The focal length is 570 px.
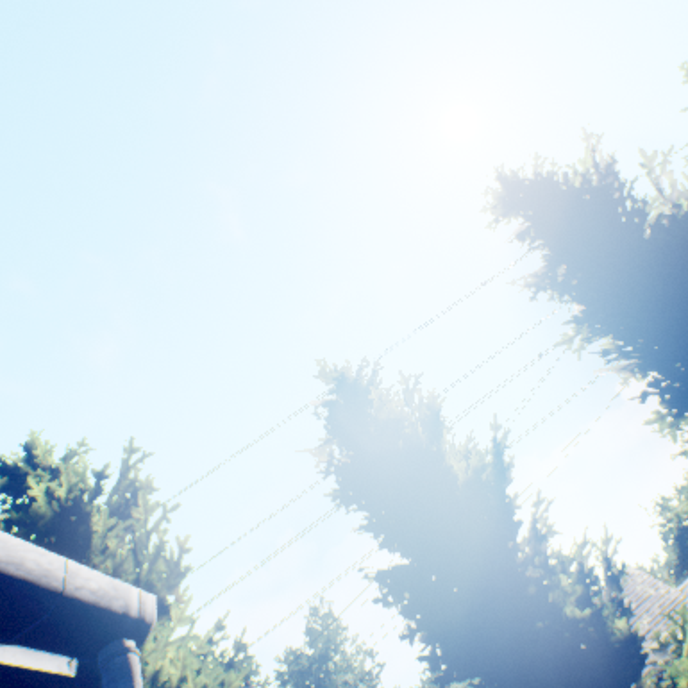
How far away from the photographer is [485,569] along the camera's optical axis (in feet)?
23.6

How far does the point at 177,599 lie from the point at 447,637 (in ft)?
15.2

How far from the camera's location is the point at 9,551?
1.60 m

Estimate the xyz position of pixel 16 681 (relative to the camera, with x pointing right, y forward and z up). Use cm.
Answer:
(-97, 185, -102)

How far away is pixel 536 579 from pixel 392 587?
204 cm

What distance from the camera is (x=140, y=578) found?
9.10 m

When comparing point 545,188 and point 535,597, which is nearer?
point 535,597

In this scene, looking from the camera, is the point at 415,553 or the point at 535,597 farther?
the point at 415,553

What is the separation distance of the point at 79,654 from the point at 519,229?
39.1ft

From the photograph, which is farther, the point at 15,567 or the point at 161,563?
the point at 161,563

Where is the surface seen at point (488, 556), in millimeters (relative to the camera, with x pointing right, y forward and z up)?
(1891, 7158, -2713)

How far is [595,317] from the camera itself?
9.68 m

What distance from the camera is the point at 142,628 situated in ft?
6.72

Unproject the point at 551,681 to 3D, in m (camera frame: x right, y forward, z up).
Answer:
(2.26, 5.95, -3.62)

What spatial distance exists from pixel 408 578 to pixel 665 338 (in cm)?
582

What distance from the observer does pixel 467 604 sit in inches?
294

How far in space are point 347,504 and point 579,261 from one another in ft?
20.1

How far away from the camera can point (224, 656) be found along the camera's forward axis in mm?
9221

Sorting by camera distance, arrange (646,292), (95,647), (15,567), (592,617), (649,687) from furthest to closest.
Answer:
(646,292) → (649,687) → (592,617) → (95,647) → (15,567)

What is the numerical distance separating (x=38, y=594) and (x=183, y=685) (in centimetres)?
703

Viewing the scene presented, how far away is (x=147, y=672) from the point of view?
824cm

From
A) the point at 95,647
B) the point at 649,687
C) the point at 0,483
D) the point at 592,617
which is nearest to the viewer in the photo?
the point at 95,647

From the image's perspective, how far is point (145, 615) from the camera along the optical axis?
2.05 m
